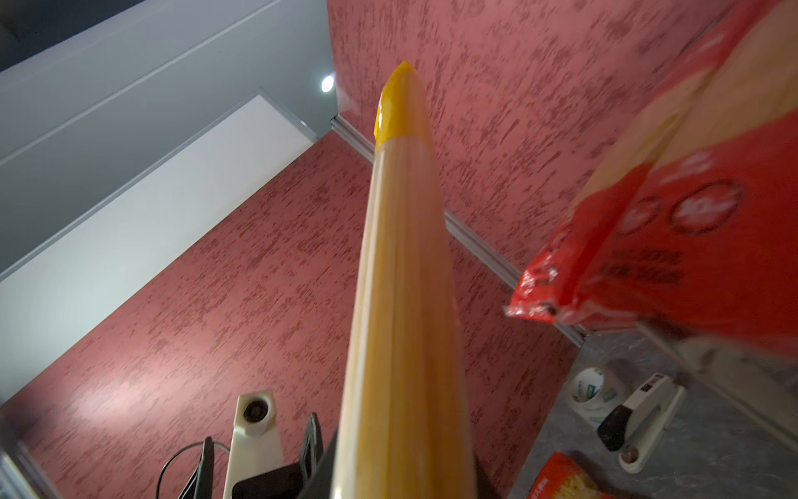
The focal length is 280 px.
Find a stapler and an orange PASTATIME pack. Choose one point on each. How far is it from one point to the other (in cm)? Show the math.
Stapler: pixel (633, 428), depth ≈ 43.7 cm
Orange PASTATIME pack: pixel (696, 260), depth ≈ 9.3 cm
Gap across the image ≈ 38.1 cm
Depth gap = 43.7 - 9.3 = 34.4 cm
Distance = √(gap across the image² + depth gap²) = √(38.1² + 34.4²) = 51.3 cm
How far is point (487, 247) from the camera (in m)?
0.820
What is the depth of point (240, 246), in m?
0.755
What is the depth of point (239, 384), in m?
0.657
